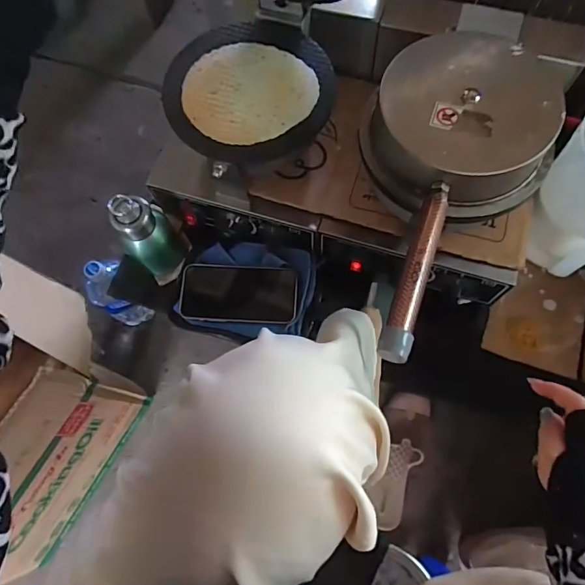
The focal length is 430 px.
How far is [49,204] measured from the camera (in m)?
0.95

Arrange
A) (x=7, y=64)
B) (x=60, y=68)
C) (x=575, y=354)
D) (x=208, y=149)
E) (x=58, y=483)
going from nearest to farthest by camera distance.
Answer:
(x=7, y=64) → (x=208, y=149) → (x=575, y=354) → (x=58, y=483) → (x=60, y=68)

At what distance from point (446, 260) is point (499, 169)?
0.538ft

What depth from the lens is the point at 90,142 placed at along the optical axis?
1.04 m

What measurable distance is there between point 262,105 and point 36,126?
2.815 feet

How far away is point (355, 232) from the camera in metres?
0.57

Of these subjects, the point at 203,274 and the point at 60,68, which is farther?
the point at 203,274

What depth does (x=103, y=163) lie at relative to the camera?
1.02 m

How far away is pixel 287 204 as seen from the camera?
1.885 ft

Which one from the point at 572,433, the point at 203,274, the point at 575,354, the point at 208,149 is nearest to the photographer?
the point at 572,433

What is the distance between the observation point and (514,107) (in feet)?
1.38

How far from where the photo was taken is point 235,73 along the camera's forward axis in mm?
532

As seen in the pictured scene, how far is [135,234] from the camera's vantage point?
0.57 metres

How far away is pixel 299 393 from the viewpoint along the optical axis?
0.23m

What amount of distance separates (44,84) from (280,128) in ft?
3.12

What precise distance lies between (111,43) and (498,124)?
43.80 inches

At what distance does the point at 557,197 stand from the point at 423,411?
444 millimetres

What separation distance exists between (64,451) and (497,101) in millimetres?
697

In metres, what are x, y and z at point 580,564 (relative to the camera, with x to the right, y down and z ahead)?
(0.204, 0.193, 0.308)

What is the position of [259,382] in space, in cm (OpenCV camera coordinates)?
(-1.8, 4.8, 23.2)

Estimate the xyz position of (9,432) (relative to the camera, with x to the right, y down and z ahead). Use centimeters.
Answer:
(-31.0, 15.3, 47.5)

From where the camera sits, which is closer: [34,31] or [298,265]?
[34,31]

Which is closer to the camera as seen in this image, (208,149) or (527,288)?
(208,149)
